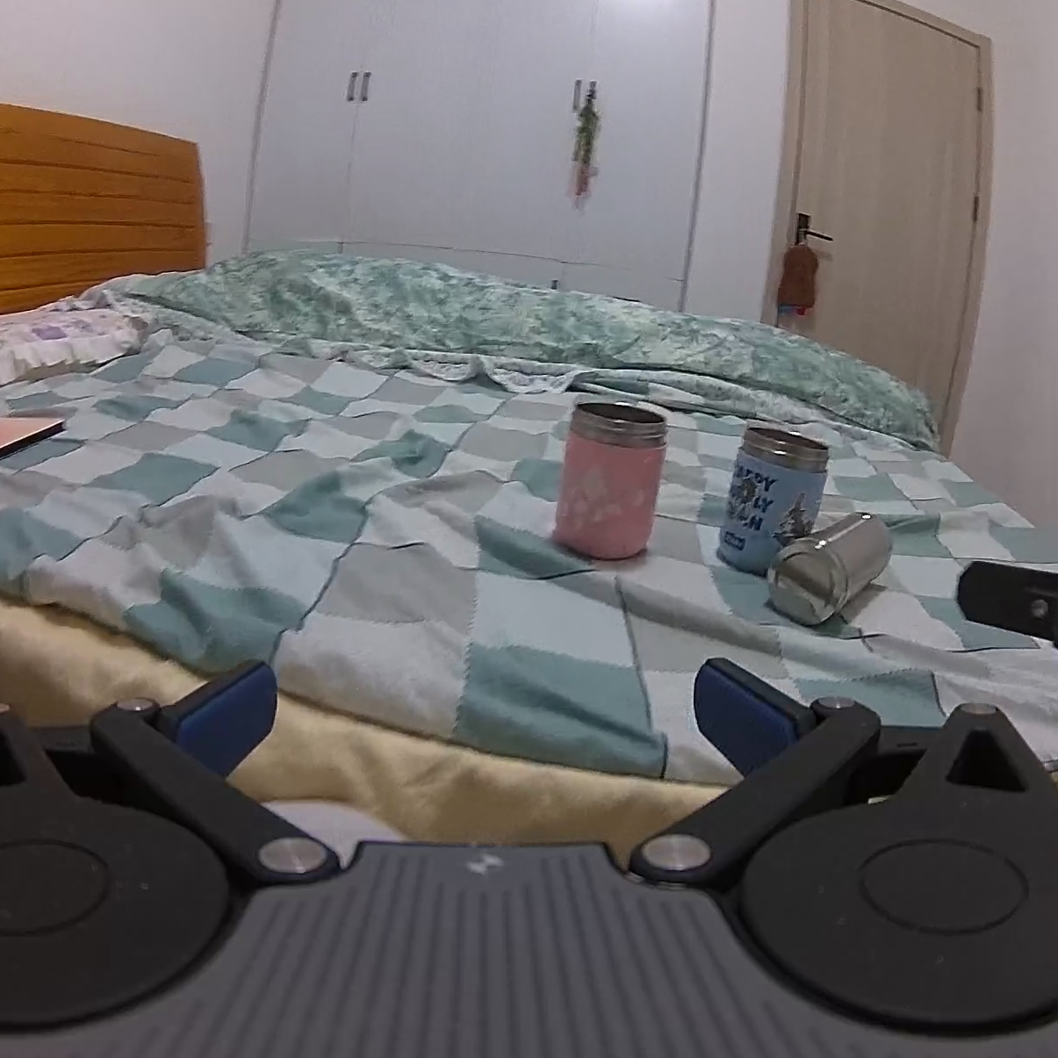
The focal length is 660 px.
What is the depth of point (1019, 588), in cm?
13.3
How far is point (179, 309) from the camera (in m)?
1.177
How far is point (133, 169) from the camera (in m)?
1.487
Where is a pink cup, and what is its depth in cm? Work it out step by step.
Location: (614, 457)
Edges: (562, 474), (659, 488)
Apparent size = √((659 − 562)² + (488 − 474)²) = 98 px
True size ≈ 7.5 cm
Depth = focal length × true size / apparent size = 660 × 7.5 / 98 = 50.5 cm
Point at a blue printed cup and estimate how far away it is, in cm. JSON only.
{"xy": [780, 469], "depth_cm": 47.1}
